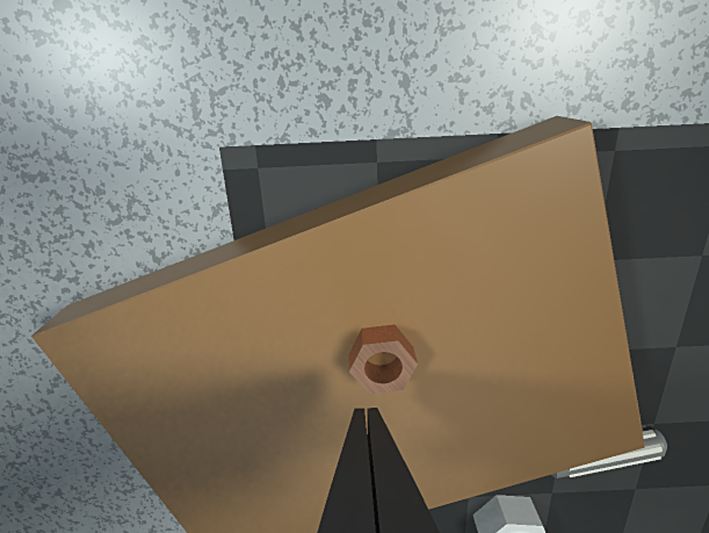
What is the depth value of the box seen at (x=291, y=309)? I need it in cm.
Around 19.4 cm.
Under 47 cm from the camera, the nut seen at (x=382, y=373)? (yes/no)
Yes.
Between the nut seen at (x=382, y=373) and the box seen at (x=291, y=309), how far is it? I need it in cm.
Around 5.0 cm.
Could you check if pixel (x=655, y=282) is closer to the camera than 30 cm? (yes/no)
Yes.
